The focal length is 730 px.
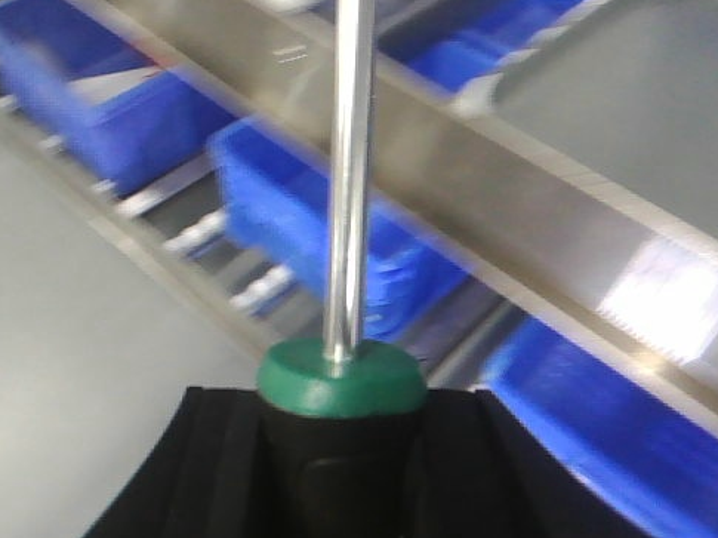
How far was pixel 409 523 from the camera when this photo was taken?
0.333 ft

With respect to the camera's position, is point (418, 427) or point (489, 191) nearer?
point (418, 427)

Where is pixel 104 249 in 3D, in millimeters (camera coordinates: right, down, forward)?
(-491, -37, 1398)

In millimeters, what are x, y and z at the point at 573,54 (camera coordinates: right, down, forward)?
(134, -134, 455)

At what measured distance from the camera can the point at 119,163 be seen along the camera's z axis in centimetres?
118.2

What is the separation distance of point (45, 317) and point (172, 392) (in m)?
0.264

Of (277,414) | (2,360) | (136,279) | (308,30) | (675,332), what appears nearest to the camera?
(277,414)

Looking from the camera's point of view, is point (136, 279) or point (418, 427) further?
point (136, 279)

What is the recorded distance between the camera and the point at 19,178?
1.504 metres

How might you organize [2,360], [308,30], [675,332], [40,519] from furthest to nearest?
[2,360], [40,519], [308,30], [675,332]

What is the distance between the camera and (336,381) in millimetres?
103

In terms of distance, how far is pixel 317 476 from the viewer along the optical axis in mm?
103

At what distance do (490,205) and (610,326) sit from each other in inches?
3.62

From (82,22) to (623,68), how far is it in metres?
1.138

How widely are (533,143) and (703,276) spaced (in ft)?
0.334

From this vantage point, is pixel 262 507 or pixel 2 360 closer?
pixel 262 507

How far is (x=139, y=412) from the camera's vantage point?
1.225 m

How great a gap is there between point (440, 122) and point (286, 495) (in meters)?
0.323

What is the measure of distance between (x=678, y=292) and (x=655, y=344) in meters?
0.039

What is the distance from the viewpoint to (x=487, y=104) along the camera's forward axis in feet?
1.382

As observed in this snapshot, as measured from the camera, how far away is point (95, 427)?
1.192 metres

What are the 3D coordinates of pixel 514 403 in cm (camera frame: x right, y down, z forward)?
(16.9, 14.6, 80.2)

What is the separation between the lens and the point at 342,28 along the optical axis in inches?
3.78
